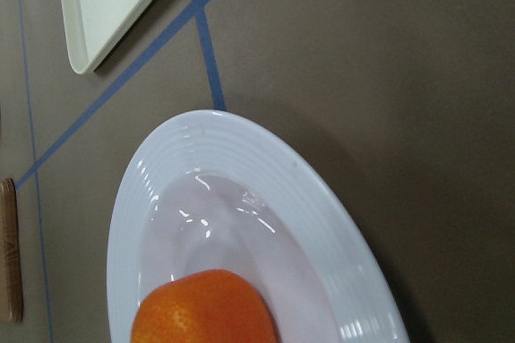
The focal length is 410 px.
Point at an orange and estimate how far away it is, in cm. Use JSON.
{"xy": [210, 306], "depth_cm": 18.6}
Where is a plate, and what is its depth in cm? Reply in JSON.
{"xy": [217, 194], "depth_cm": 21.5}
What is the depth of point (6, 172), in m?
0.688
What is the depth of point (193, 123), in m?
0.207
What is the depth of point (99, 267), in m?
0.390
